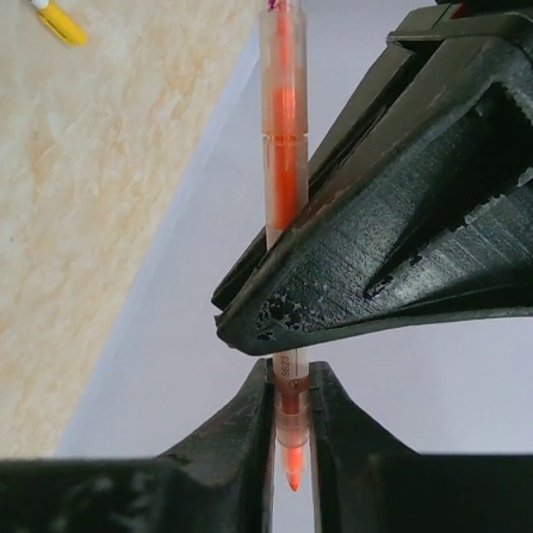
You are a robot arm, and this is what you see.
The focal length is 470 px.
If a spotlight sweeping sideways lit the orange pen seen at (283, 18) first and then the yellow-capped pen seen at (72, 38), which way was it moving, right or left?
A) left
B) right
A) left
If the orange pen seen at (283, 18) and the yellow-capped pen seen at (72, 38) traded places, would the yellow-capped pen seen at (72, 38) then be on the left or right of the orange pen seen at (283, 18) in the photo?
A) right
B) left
A) right
